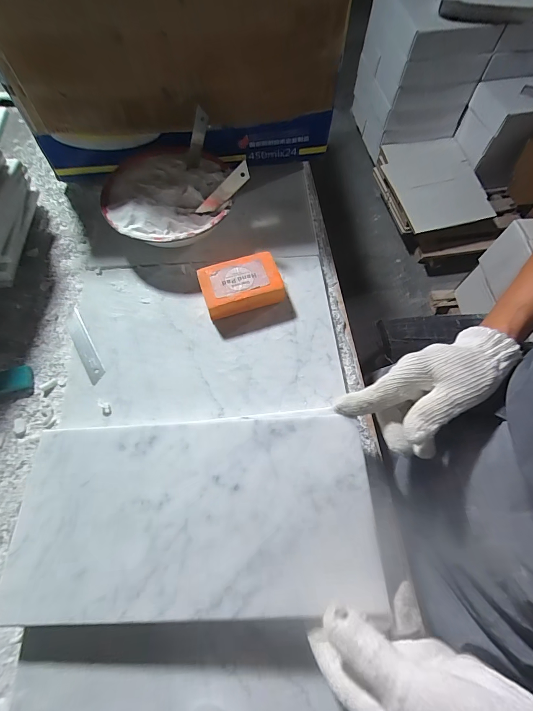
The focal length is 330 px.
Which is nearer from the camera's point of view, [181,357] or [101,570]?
[101,570]

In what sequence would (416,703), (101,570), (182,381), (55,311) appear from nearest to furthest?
(416,703)
(101,570)
(182,381)
(55,311)

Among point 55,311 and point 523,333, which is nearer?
point 523,333

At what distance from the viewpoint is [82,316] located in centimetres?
39.7

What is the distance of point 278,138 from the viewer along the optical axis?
1.558 ft

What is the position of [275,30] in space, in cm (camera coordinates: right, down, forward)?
(0.9, -33.4, 34.0)

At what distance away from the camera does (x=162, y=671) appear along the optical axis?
0.265 meters

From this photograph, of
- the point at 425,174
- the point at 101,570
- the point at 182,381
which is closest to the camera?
the point at 101,570

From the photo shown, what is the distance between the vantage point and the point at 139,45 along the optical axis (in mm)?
364

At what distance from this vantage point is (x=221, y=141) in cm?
46.6

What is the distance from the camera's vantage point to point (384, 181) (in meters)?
1.461

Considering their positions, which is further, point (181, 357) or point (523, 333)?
point (181, 357)

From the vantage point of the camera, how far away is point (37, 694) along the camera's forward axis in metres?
0.257

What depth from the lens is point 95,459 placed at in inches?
12.05

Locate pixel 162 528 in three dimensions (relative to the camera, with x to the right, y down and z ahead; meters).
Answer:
(-0.087, 0.145, 0.278)

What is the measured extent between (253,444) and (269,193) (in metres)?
0.373

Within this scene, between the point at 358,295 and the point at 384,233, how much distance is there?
1.244ft

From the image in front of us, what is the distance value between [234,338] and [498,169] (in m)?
1.611

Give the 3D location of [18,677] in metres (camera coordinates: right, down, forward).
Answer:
(-0.196, 0.254, 0.261)

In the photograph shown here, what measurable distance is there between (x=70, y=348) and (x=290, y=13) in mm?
439

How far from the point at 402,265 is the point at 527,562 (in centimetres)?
137.5

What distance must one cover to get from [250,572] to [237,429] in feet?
0.374

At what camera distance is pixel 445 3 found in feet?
3.774
